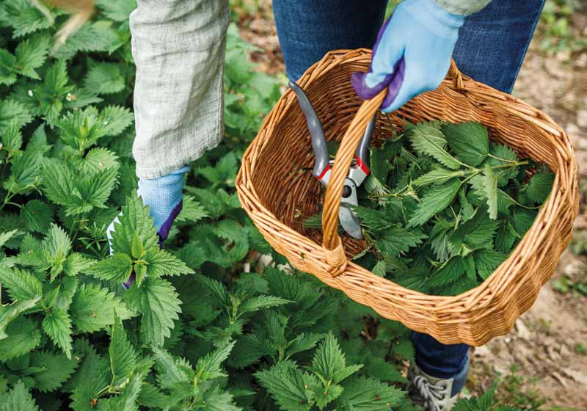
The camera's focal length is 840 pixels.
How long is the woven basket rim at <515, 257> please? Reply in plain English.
Somewhere around 368 millimetres.
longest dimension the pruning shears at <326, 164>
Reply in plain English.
Roughly 222 millimetres.
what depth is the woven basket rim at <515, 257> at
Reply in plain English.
Around 895 millimetres.
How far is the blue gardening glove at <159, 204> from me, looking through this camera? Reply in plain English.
1088 millimetres from the camera.
